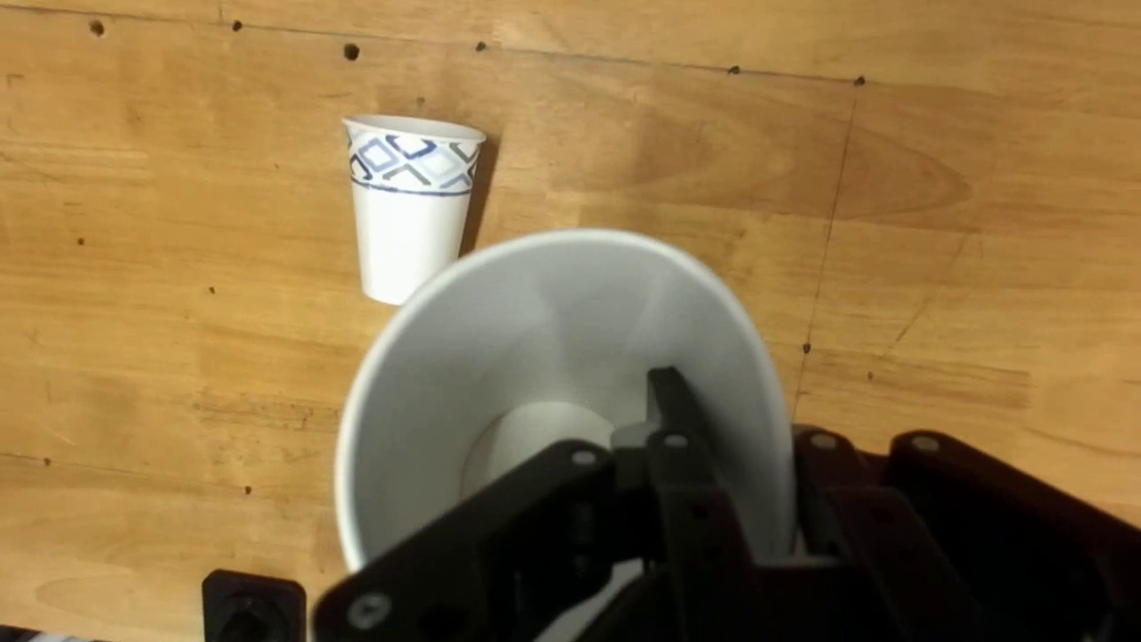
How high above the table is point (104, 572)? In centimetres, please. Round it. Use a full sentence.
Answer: Point (104, 572) is 0 centimetres above the table.
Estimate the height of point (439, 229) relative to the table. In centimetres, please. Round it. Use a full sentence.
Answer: Measured up from the table, point (439, 229) is at 5 centimetres.
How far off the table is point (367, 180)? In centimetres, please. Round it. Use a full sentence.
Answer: Measured up from the table, point (367, 180) is at 6 centimetres.
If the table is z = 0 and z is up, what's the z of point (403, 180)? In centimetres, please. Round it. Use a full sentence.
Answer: Point (403, 180) is 7 centimetres above the table.
